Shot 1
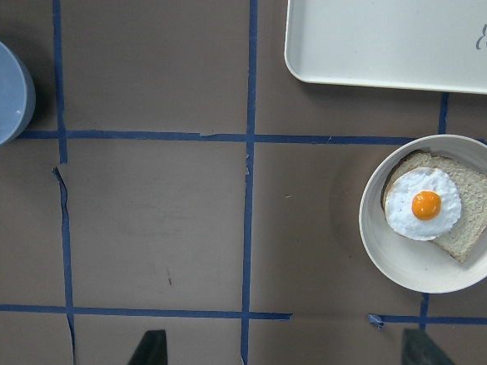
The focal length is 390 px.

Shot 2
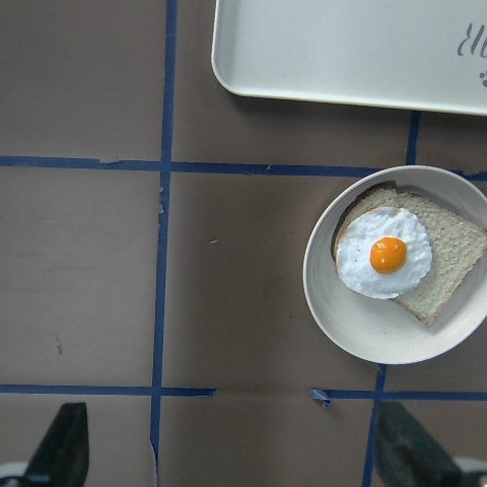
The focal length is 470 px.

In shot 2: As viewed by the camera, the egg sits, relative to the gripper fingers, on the right.
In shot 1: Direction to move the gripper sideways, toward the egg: right.
